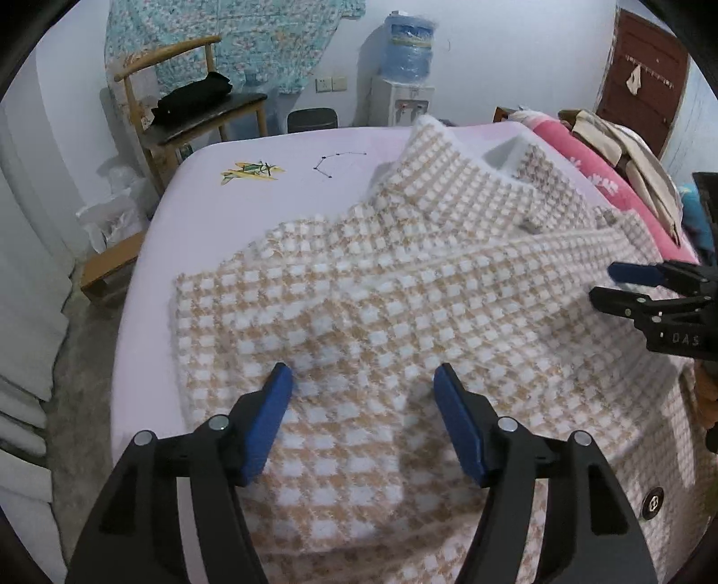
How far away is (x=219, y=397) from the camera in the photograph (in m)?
0.120

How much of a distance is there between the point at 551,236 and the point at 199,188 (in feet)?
1.086

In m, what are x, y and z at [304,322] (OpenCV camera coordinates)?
(-0.025, 0.009, 0.124)

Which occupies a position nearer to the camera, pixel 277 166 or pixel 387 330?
pixel 387 330

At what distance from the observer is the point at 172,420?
0.118 meters

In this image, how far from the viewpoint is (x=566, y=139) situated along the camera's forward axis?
33.3 centimetres

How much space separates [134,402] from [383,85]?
1538 mm

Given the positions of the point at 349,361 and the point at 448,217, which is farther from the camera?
the point at 448,217

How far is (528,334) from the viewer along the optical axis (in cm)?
13.1

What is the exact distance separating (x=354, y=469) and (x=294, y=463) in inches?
0.95

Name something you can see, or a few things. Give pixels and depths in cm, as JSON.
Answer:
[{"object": "coat", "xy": [404, 314], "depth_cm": 12.8}, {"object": "bed", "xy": [269, 148], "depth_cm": 28.9}]

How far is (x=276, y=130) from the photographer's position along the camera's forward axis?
44.99 inches

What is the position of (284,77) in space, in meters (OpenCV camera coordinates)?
(-0.370, -1.114, 0.998)

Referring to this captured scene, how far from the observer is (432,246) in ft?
0.593

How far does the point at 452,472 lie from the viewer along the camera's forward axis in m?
0.092

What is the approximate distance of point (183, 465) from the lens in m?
0.059

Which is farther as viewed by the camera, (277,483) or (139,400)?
(139,400)

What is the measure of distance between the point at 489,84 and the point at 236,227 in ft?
6.006
